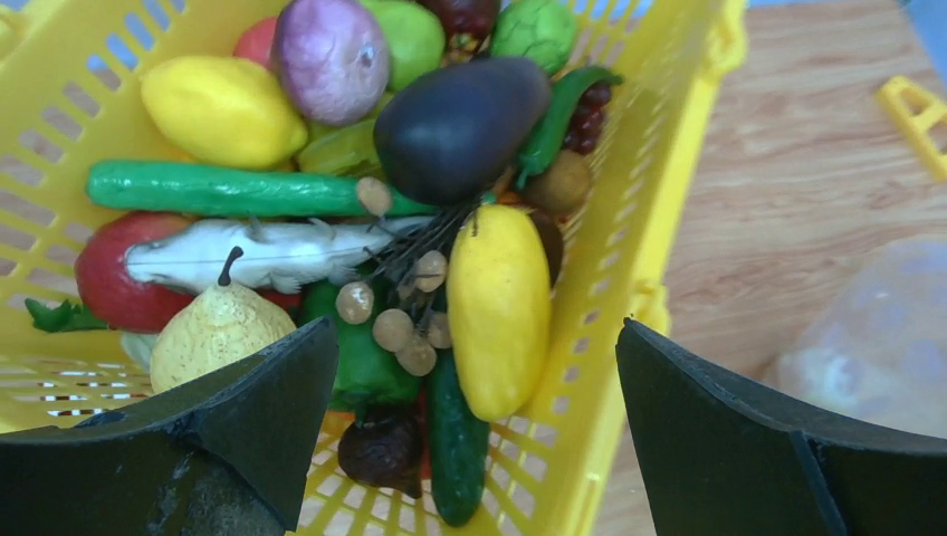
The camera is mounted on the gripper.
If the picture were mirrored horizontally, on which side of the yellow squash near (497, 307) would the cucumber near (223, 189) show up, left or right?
Right.
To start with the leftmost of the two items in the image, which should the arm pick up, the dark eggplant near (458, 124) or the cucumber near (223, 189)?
The cucumber.
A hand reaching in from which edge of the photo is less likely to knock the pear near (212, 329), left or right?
Right.
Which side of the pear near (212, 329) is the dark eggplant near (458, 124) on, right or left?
Right.
